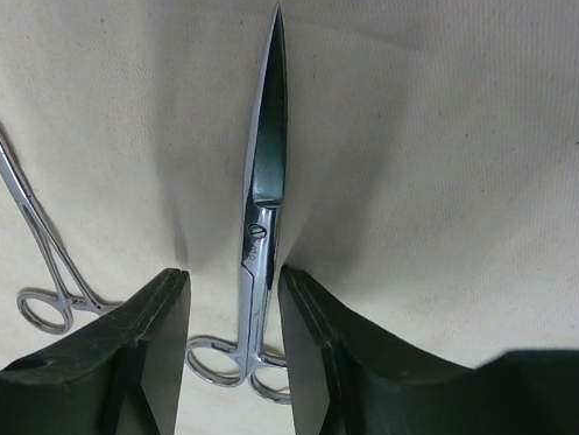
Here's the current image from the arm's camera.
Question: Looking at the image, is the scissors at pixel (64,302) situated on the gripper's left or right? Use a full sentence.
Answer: Relative to the end effector, the scissors at pixel (64,302) falls on the left.

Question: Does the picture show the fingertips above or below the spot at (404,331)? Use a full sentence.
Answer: The fingertips appear above the spot at (404,331) in the picture.

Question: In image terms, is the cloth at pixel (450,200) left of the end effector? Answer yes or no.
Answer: no

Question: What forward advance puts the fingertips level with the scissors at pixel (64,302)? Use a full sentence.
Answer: The forward offset of the scissors at pixel (64,302) from the gripper's fingertips along the gripper's pointing direction is 1.1 cm.

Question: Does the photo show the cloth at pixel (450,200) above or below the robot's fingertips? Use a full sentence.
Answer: In the photo, the cloth at pixel (450,200) is above the robot's fingertips.

